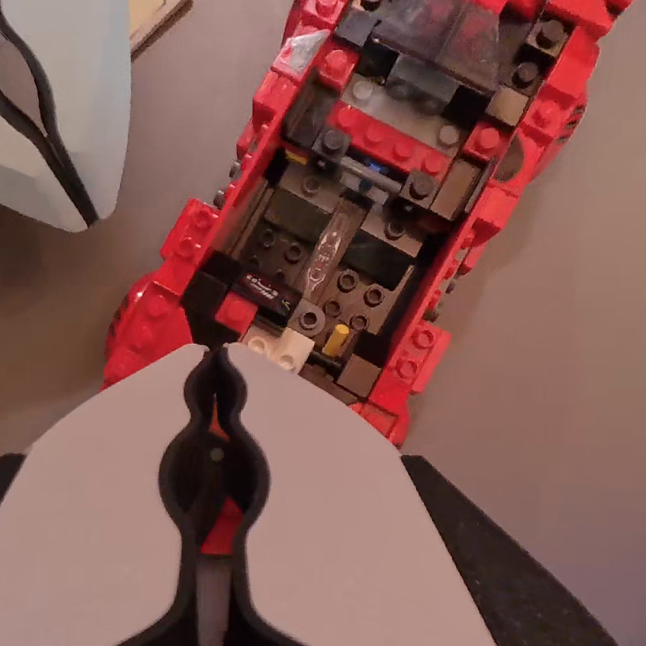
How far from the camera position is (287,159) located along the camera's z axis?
0.535ft

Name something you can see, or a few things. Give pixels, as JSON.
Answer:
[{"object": "small white plate", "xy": [285, 351]}]

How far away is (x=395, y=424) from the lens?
150 millimetres

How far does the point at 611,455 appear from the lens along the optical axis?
0.178 m

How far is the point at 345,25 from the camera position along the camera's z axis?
157 millimetres

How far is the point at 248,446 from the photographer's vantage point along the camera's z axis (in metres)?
0.095

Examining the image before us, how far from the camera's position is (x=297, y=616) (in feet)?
0.223

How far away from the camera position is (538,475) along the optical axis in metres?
0.175

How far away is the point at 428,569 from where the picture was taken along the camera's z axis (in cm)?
7.6

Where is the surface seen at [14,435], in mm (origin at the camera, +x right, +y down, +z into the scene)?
(-82, 30, 156)

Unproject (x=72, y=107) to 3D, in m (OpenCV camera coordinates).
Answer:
(-0.048, -0.040, 0.120)
